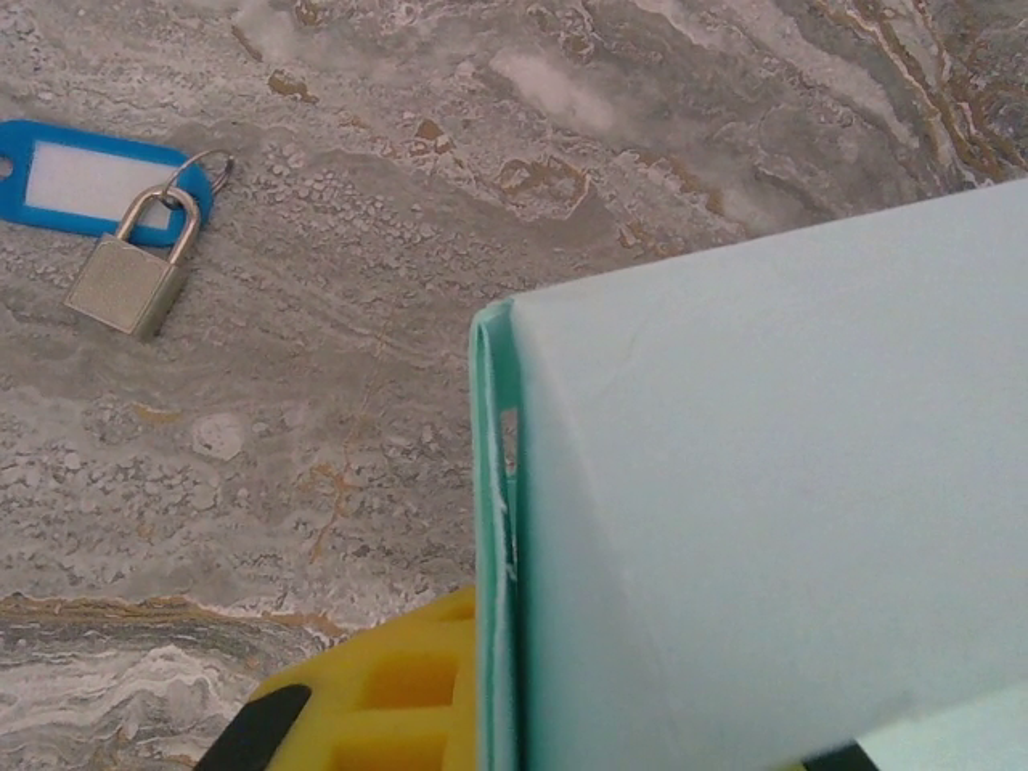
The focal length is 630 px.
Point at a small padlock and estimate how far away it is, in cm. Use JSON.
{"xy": [126, 288], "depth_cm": 13.0}
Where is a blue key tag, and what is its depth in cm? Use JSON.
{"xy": [76, 180], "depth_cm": 13.6}
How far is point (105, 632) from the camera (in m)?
0.128
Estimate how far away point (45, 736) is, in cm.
12.4
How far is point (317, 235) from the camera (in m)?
0.144
